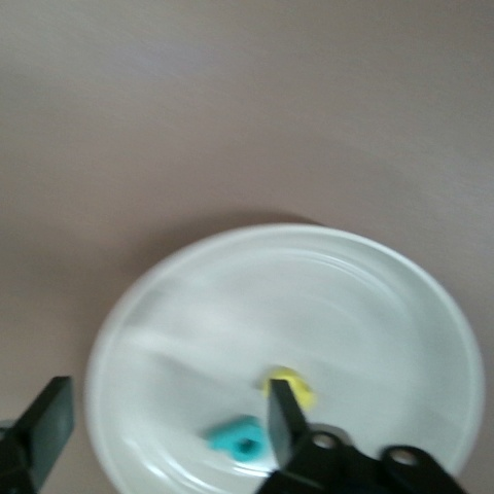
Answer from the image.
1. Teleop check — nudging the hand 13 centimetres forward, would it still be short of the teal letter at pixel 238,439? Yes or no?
No.
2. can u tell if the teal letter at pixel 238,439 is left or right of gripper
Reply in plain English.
Relative to my fingers, the teal letter at pixel 238,439 is on my right.
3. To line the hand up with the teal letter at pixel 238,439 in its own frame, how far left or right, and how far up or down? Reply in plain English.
To line the gripper up with the teal letter at pixel 238,439 in its own frame, it should move 3.3 centimetres right and 5.6 centimetres down.
